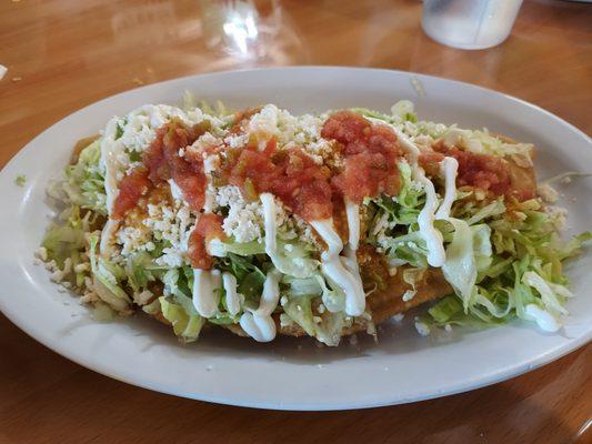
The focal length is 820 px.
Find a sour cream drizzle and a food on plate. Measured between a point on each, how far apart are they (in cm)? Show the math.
Sour cream drizzle: pixel (429, 207), depth ≈ 37.0 cm
Food on plate: pixel (308, 221), depth ≈ 36.1 cm
Difference in the image plane ≈ 5.5 cm
Depth difference = 37.0 − 36.1 = 0.9 cm
Straight-line distance = √(difference in the image plane² + depth difference²) = √(5.5² + 0.9²) = 5.6 cm
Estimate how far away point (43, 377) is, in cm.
35.6
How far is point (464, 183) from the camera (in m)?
0.396
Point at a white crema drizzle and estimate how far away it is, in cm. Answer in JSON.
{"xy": [110, 182], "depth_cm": 38.4}
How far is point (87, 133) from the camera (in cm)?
44.0
